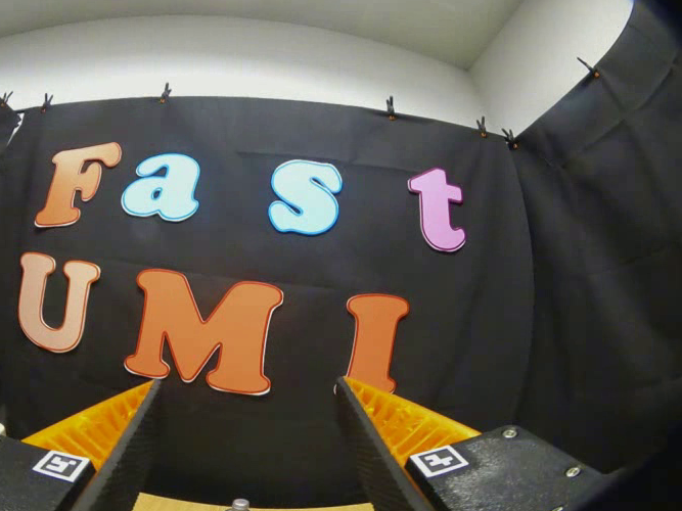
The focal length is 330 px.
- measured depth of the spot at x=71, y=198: 701 millimeters
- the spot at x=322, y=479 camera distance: 658 millimeters
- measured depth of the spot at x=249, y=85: 1631 millimeters
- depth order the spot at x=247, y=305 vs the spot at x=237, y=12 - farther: The spot at x=237, y=12
